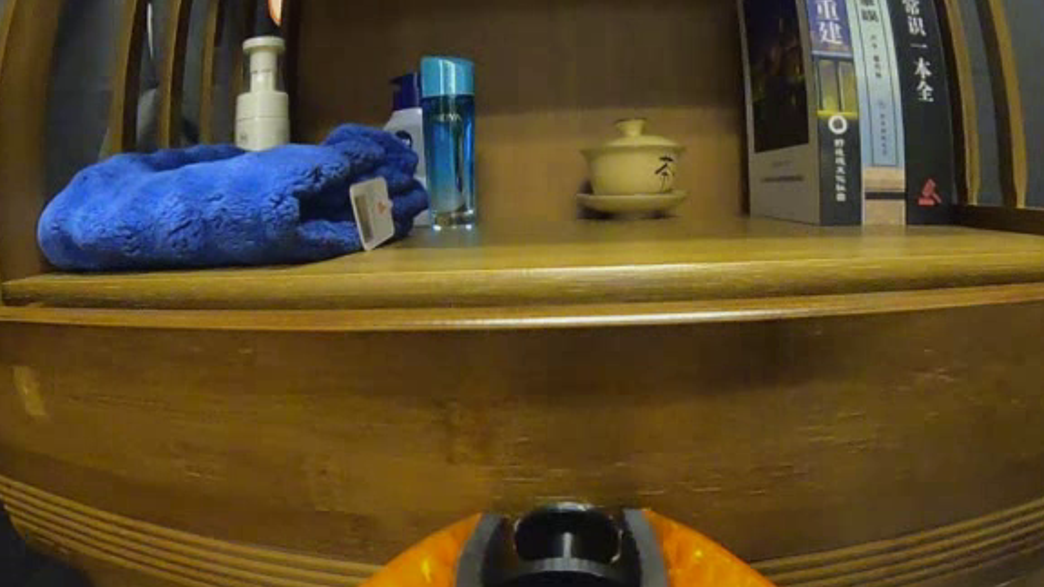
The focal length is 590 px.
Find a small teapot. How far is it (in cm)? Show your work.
Pixel: (631, 162)
Edges: (584, 156), (680, 156)
Span in pixels = 680 - 584 = 96 px
True span: about 7.6 cm
Depth = focal length * true span / span in pixels = 590 * 7.6 / 96 = 46.7 cm
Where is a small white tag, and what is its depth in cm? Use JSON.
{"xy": [374, 207], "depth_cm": 28.3}
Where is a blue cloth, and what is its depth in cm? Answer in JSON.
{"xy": [180, 207], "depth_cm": 20.6}
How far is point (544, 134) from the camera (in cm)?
53.6
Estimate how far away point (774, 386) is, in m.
0.149
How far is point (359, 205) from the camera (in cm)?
26.6
